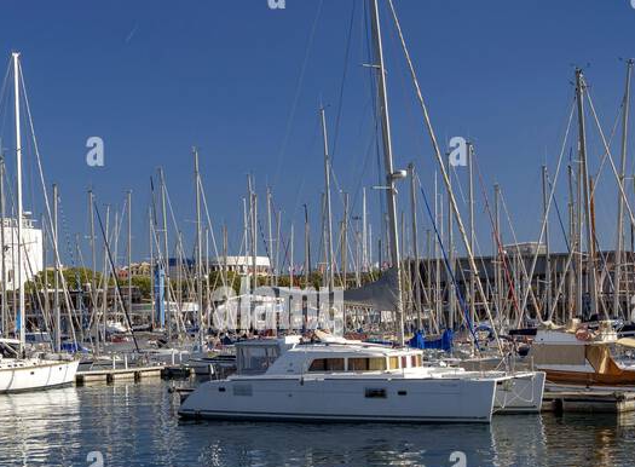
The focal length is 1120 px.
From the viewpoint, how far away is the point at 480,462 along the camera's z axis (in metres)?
30.0

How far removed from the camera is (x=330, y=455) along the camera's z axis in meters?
32.1

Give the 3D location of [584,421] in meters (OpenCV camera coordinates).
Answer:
(9.86, 6.95, 41.25)

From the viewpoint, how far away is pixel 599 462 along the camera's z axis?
3048cm

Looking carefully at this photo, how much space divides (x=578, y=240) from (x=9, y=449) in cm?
4069

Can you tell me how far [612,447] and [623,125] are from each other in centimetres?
3536

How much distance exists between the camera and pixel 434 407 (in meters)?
38.8

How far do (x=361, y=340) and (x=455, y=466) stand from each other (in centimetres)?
1891

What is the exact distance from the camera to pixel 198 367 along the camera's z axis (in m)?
72.2

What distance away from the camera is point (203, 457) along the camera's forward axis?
32323 mm

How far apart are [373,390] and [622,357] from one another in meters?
19.1

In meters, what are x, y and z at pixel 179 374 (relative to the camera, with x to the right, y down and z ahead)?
(-9.26, 9.45, 74.57)

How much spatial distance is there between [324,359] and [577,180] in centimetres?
2816

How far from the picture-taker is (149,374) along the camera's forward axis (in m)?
74.2

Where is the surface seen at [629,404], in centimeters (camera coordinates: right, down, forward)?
(1222, 672, 4394)

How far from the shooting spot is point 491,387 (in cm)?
3875

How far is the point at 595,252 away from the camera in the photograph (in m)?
59.5
